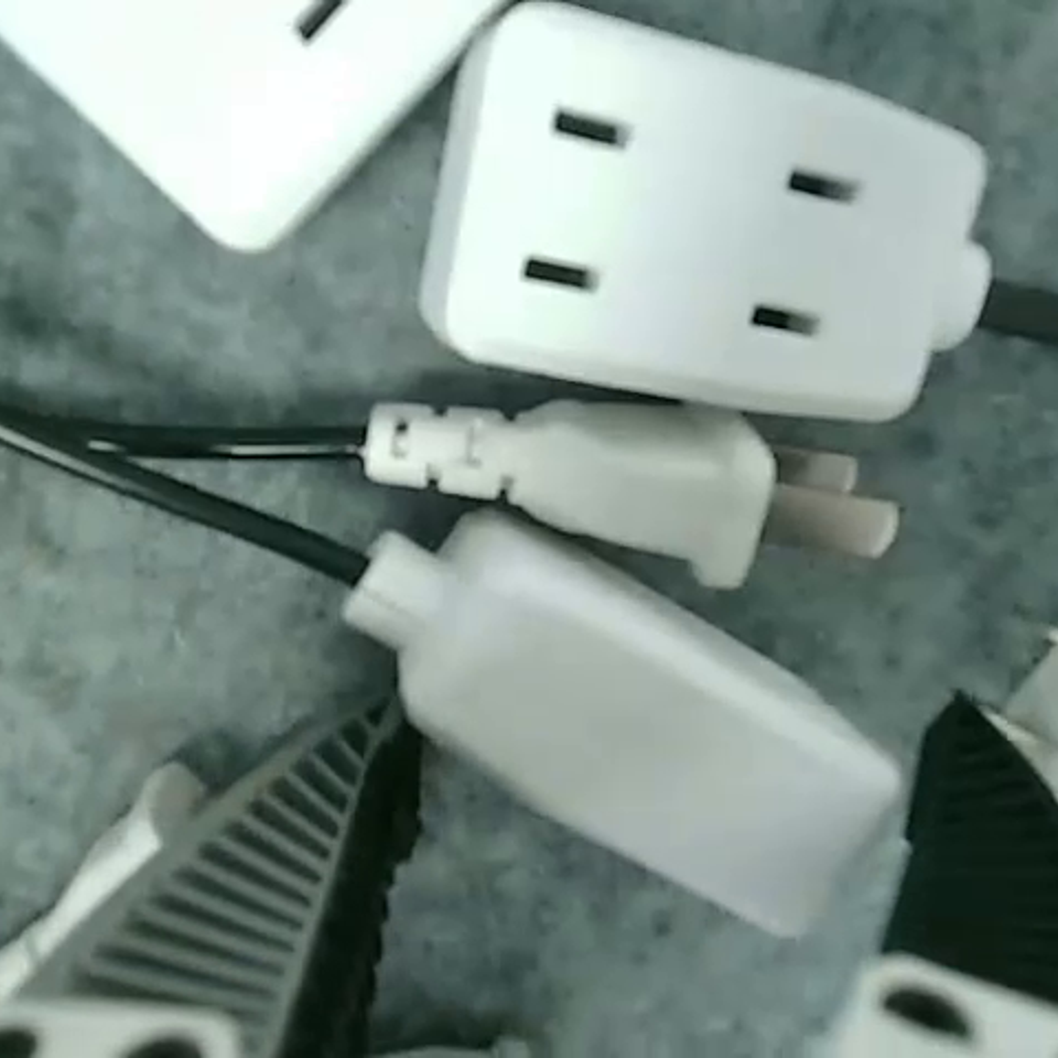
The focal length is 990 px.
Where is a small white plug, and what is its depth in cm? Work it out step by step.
Pixel: (668, 479)
Opposite edges: (612, 541), (654, 407)
Apparent size = √((654 - 612)² + (541 - 407)²) = 140 px
True size ≈ 1.4 cm
Distance from the camera = focal length · true size / apparent size = 990 · 1.4 / 140 = 9.9 cm
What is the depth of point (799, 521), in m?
0.10
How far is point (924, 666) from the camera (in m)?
0.13
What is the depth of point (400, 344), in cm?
10.4
